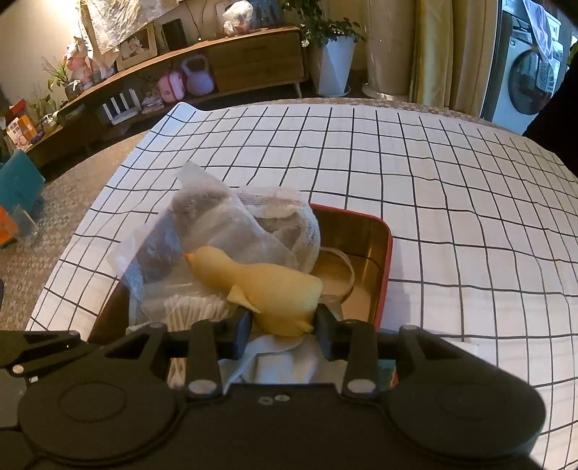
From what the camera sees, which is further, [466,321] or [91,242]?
[91,242]

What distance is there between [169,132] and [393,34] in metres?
1.24

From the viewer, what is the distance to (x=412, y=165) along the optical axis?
29.7 cm

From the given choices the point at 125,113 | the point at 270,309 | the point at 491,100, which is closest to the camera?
the point at 270,309

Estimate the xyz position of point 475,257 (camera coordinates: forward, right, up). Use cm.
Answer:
(21.4, 18.1, -0.9)

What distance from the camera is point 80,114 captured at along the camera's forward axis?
1.19 m

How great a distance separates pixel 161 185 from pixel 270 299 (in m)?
0.32

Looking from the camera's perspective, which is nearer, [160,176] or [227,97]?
[160,176]

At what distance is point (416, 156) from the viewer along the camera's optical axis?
307 mm

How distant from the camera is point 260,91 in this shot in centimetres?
137.4

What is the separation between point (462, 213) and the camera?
0.24 metres

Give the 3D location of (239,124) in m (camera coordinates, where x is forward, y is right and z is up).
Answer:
(0.405, -0.079, 0.201)

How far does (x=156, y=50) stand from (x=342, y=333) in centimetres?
181.3

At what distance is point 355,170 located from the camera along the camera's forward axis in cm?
30.3

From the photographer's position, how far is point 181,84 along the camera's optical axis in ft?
3.99

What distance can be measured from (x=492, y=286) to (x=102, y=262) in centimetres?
44.5

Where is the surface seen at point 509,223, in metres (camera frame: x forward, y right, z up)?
(0.229, 0.252, 0.027)

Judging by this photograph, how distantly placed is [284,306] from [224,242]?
6.2 cm

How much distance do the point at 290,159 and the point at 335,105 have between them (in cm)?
16.2

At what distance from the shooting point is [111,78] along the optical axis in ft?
3.73

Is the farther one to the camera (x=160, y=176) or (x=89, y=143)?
(x=89, y=143)

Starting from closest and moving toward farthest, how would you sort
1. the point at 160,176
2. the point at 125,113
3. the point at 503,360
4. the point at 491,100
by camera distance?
the point at 503,360
the point at 160,176
the point at 491,100
the point at 125,113

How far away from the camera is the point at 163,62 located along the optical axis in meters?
1.11
